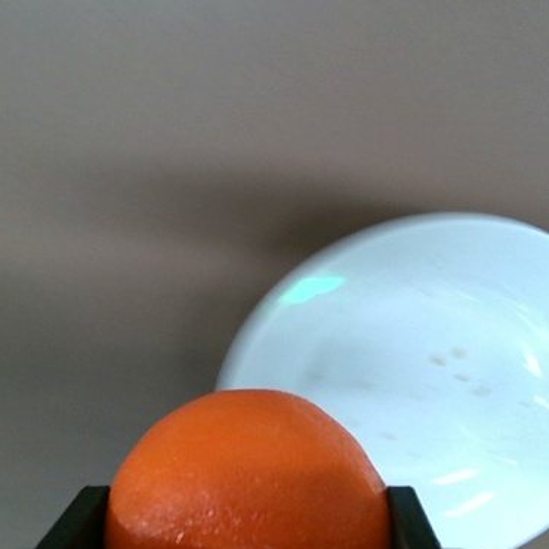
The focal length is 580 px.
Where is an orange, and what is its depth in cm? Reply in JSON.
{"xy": [247, 527], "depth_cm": 12.6}
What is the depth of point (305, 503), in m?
0.131
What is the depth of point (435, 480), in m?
0.346
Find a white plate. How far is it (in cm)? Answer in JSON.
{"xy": [465, 342], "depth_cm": 32.0}
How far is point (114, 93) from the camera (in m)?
0.258
